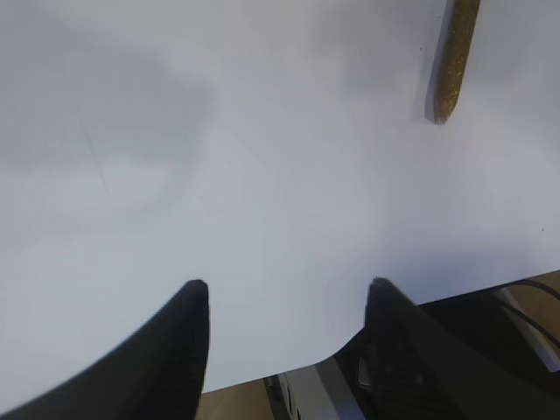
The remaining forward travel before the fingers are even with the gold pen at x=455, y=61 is 0.171 meters.
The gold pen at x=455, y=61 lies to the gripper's right.
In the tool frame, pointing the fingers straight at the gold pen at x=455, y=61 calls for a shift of 0.102 meters to the right and 0.054 meters up.
